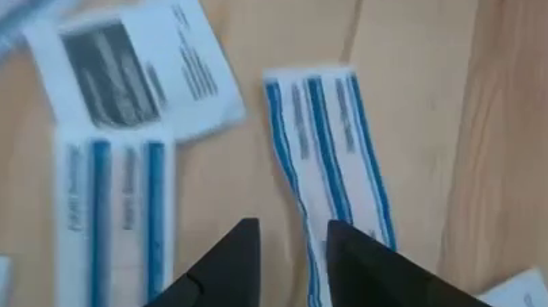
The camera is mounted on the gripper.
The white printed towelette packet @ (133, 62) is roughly 58 mm across.
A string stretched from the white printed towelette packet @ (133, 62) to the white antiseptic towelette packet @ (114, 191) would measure 42 mm.
